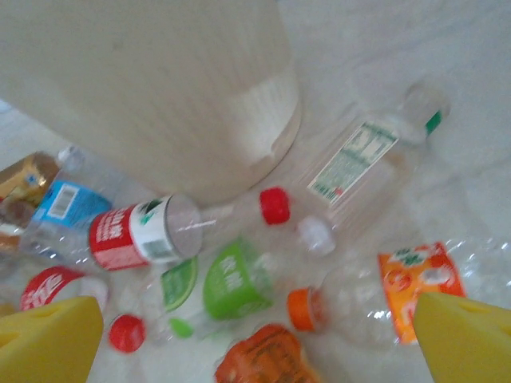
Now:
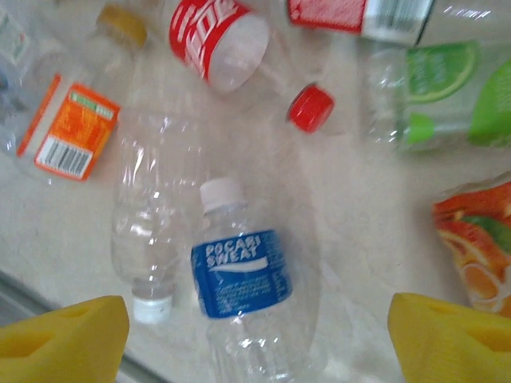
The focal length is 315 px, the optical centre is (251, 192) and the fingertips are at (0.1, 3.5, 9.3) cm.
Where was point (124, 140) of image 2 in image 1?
out of view
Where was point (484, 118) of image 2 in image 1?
[214, 305]
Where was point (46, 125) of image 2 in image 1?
out of view
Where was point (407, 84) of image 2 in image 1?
[163, 299]
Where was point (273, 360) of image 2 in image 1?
out of view
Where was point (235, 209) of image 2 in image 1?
out of view
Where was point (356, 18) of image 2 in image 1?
[139, 259]
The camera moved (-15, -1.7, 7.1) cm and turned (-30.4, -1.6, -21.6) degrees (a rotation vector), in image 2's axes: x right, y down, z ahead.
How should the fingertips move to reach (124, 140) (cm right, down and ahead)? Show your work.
Match in image 1: out of view, so can't triangulate
Estimated depth ≈ 29.7 cm
Right of the camera ≈ -12.1 cm
Down from the camera ≈ -5.0 cm
Offset = (right, down, depth) − fingertips = (-12.1, -5.0, 29.7) − (0.1, 3.5, 9.3) = (-12.2, -8.5, 20.4) cm
Would closing now pinch that exact spot? no
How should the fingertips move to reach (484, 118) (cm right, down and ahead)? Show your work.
Match in image 1: (214, 305)
Lens distortion: small
Without the rotation = (214, 305) rotated by (30.4, 1.6, 21.6) degrees = (217, 117)
Parallax in x = 217 − 484 = -267 px
Pixels from centre = 217 − 251 = -34 px
Depth = (focal length × move right − pixels from centre × move ahead) ÷ parallax = (315 × (-15) − (-34) × 7.1) ÷ (-267) = (-4725 − (-241.4)) ÷ (-267) = -4483.6 ÷ (-267) = 16.8 cm
Right of the camera ≈ 12.6 cm
Down from the camera ≈ -4.0 cm
Offset = (right, down, depth) − fingertips = (12.6, -4.0, 16.8) − (0.1, 3.5, 9.3) = (12.5, -7.5, 7.5) cm
Would closing now pinch that exact spot? no
